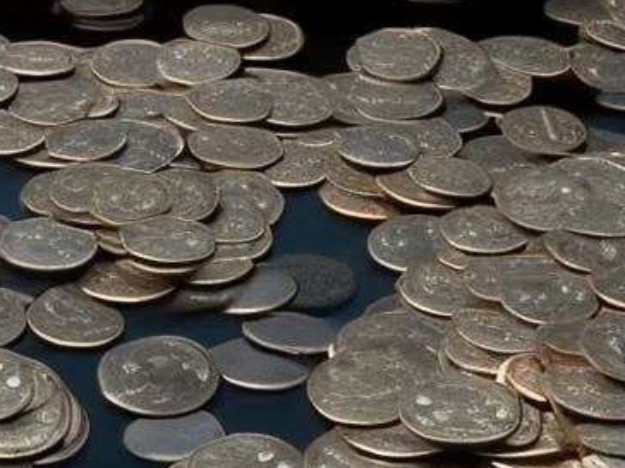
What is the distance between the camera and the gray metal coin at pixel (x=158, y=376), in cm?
Approx. 53.3 cm.
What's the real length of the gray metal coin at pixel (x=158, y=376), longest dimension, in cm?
Approx. 2.4 cm.
